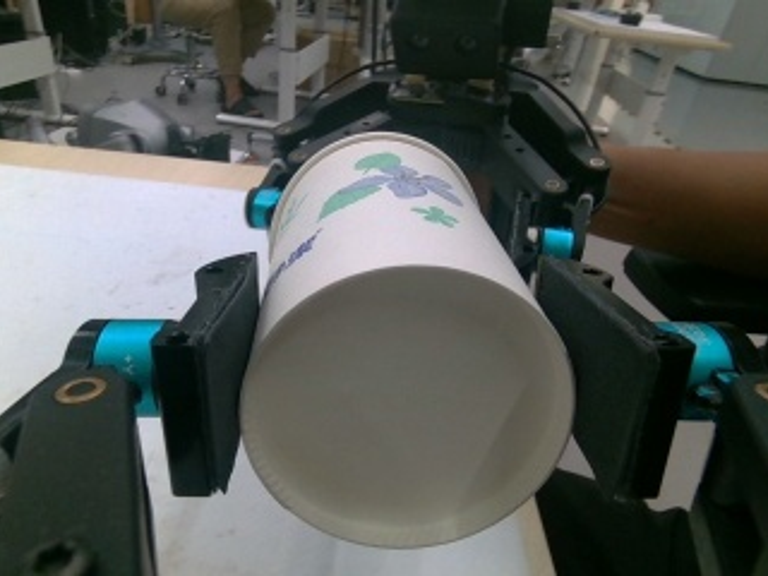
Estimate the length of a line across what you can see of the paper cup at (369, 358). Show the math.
Physical span ≈ 5.1 cm
Endpoints: (242, 434), (517, 271)
Span in pixels = √((517 - 242)² + (434 - 271)²) = 320 px
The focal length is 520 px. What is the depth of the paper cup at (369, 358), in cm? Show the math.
Depth = focal length · physical span / span in pixels = 520 · 5.1 / 320 = 8.3 cm
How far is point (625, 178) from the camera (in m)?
0.305
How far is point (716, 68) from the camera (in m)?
3.821
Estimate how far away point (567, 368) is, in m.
0.080
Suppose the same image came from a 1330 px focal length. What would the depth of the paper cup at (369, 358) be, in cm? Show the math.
Depth = focal length · physical span / span in pixels = 1330 · 5.1 / 320 = 21.2 cm
